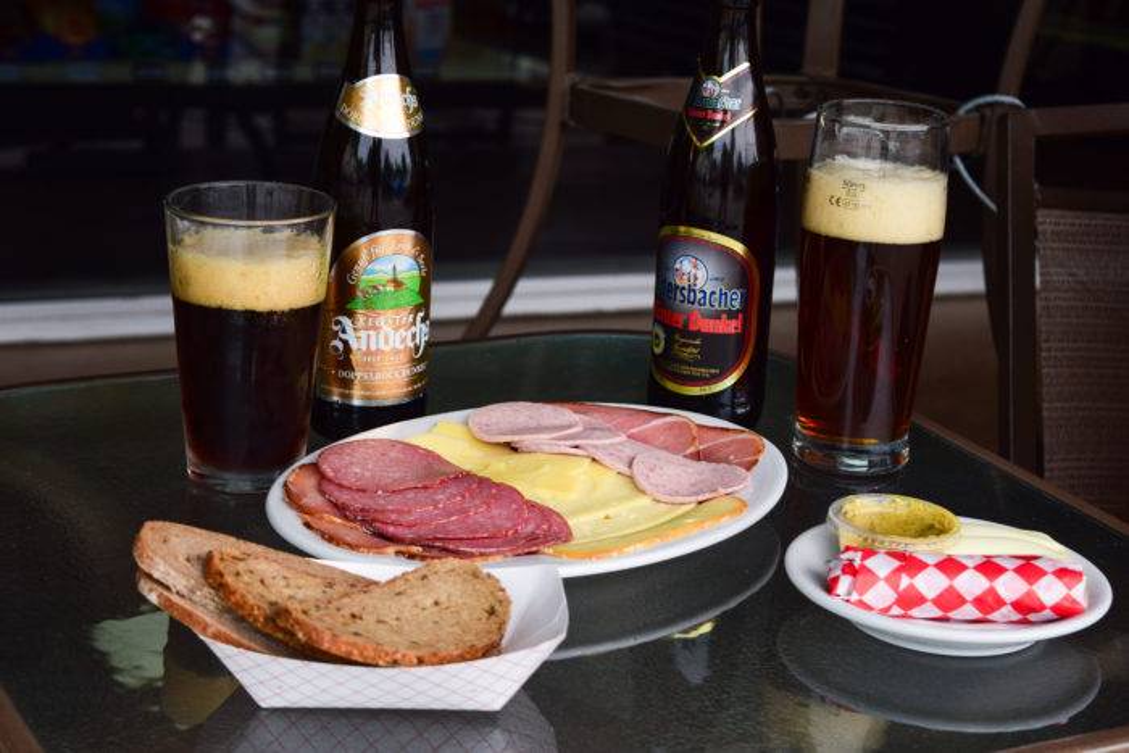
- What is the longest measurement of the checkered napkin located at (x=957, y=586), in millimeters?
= 122
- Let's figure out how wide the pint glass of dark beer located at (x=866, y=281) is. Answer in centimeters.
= 7.5
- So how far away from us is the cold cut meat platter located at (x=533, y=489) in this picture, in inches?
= 51.4
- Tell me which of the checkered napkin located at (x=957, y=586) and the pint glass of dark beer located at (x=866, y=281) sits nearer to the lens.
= checkered napkin
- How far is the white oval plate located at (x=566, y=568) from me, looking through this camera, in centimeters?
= 122.0
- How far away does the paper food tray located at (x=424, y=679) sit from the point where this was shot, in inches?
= 43.1
